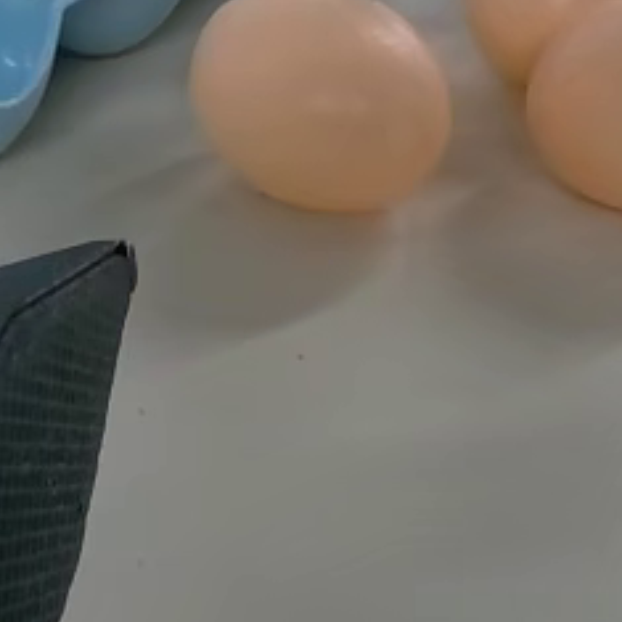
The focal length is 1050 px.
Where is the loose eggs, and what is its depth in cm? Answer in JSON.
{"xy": [321, 93], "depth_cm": 17.8}
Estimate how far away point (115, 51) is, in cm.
23.3
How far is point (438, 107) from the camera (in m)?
0.184
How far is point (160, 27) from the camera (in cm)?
24.8
